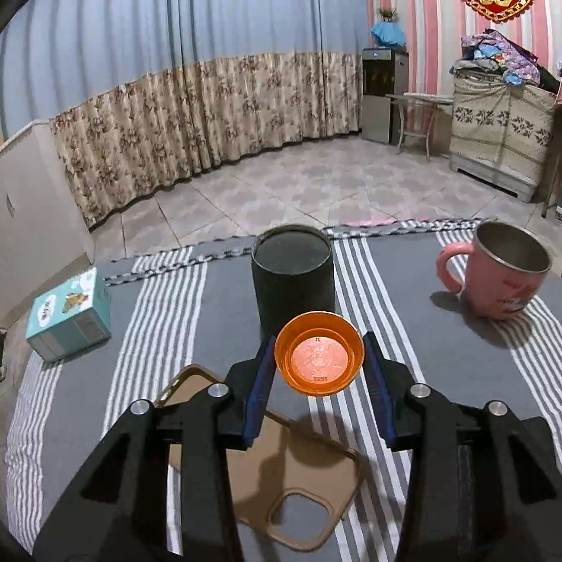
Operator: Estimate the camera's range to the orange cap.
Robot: 115 mm or so.
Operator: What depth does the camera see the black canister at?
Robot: Roughly 175 mm.
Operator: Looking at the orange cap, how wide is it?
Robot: Something like 37 mm.
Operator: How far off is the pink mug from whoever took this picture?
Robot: It's roughly 204 mm from the lens.
